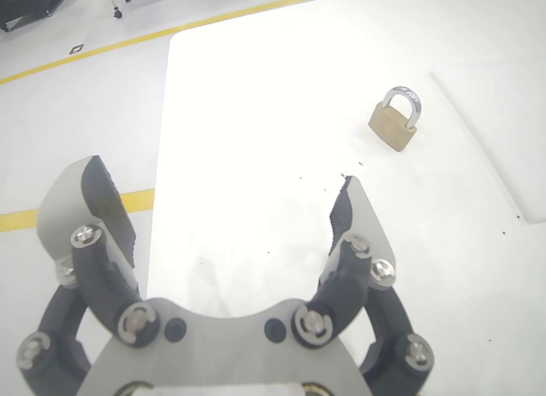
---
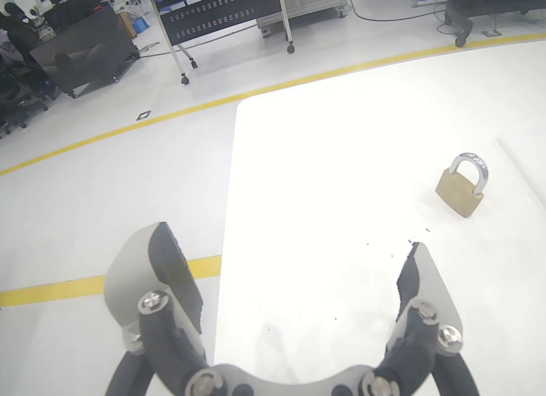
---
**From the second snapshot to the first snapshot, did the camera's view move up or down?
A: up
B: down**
B

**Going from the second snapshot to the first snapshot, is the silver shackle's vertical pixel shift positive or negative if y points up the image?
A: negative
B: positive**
B

